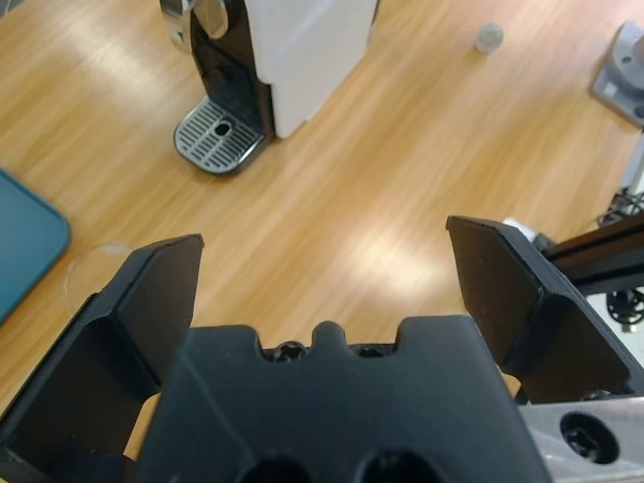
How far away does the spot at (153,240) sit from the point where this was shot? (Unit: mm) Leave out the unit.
346

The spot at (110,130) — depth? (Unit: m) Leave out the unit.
0.38

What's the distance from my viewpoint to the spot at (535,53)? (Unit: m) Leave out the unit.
0.47

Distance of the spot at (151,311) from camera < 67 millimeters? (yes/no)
No

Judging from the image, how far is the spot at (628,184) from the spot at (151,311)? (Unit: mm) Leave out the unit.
571

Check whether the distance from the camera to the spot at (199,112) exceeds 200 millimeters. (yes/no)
Yes

